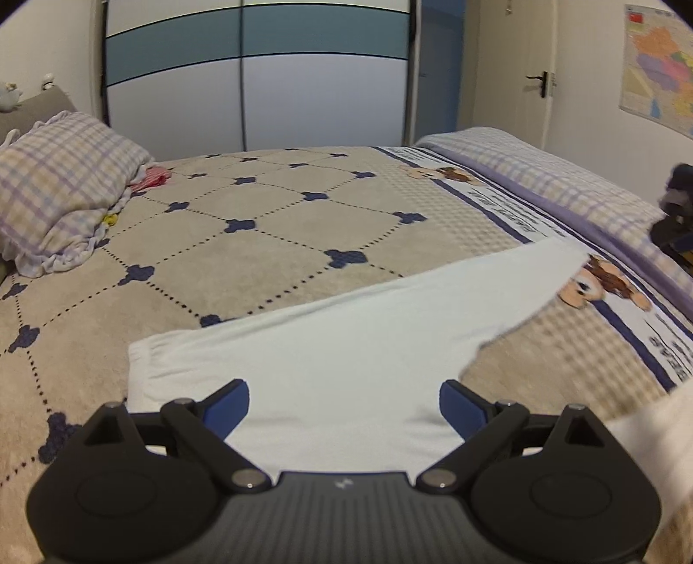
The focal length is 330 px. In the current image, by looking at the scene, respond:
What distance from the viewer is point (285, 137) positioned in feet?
5.099

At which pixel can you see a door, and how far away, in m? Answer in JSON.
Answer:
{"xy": [512, 73], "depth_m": 1.690}

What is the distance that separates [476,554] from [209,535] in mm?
45

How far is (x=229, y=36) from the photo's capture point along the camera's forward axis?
1.199m

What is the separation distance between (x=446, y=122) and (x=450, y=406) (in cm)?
340.0

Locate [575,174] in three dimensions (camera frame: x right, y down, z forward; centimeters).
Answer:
(78.2, -38.5, 86.9)

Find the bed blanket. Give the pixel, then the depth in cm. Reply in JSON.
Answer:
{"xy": [259, 242], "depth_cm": 49.3}

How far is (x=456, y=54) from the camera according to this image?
8.433ft

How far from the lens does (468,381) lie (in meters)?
0.272

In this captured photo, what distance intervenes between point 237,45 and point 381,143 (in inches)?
37.22

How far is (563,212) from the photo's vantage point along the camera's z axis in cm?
65.9

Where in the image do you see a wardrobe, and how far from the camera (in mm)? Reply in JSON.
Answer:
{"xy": [259, 73], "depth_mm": 1344}

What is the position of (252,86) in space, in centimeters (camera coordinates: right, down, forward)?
(-46.3, -98.8, 137.5)

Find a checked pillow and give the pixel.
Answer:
(55, 195)

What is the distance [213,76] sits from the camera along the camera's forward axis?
129.5cm

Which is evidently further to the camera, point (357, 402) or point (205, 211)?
point (205, 211)

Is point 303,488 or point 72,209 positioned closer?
point 303,488

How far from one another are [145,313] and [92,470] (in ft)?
1.117

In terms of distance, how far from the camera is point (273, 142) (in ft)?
5.096

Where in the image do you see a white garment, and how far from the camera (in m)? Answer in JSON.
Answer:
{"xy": [347, 347], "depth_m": 0.292}

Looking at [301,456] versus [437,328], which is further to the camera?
[437,328]

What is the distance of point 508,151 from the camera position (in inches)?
38.07
